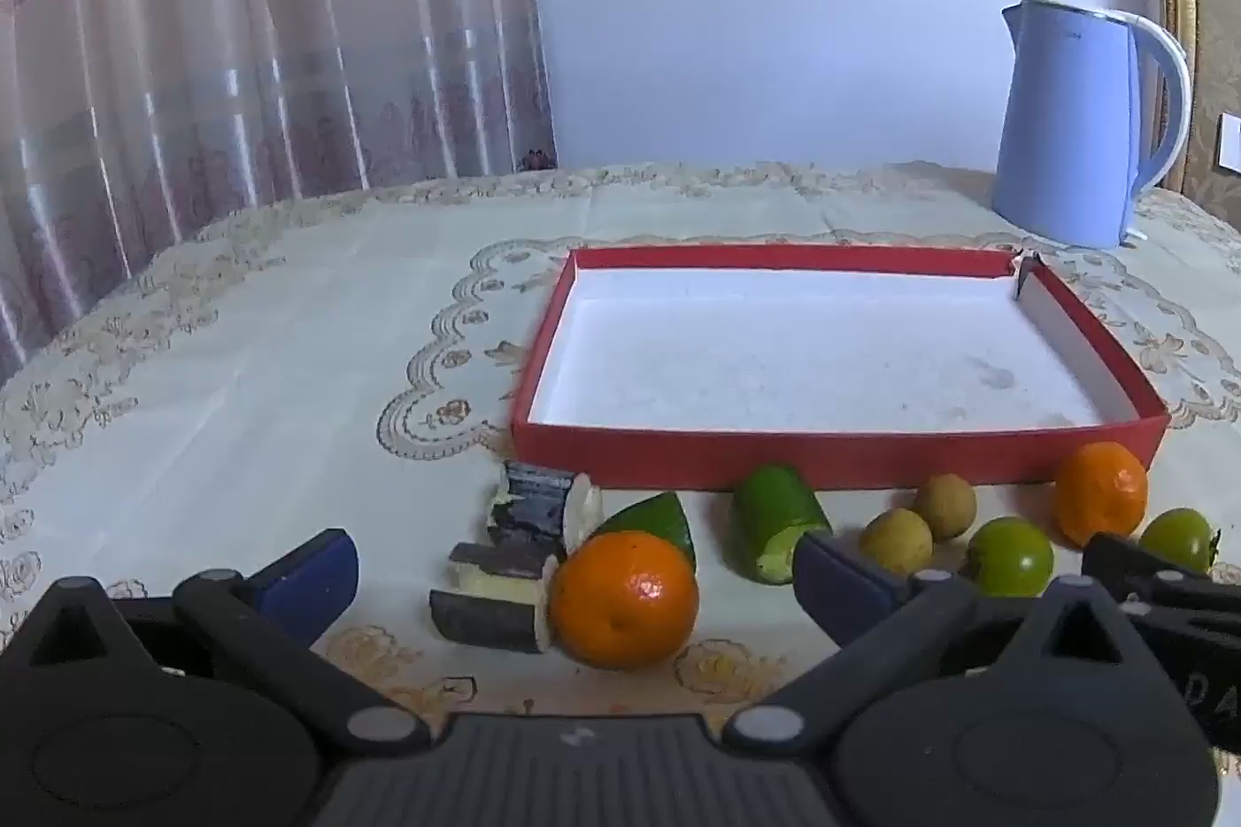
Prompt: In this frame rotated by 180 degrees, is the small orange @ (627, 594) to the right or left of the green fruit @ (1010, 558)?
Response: Right.

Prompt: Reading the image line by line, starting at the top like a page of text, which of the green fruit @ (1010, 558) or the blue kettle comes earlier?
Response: The blue kettle.

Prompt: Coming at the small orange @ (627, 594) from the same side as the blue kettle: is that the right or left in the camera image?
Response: Right.

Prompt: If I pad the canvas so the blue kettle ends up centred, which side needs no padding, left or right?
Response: Left.

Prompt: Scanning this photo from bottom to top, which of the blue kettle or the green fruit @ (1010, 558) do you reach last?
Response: The blue kettle.

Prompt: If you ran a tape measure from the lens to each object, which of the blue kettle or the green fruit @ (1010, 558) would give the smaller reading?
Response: The green fruit.

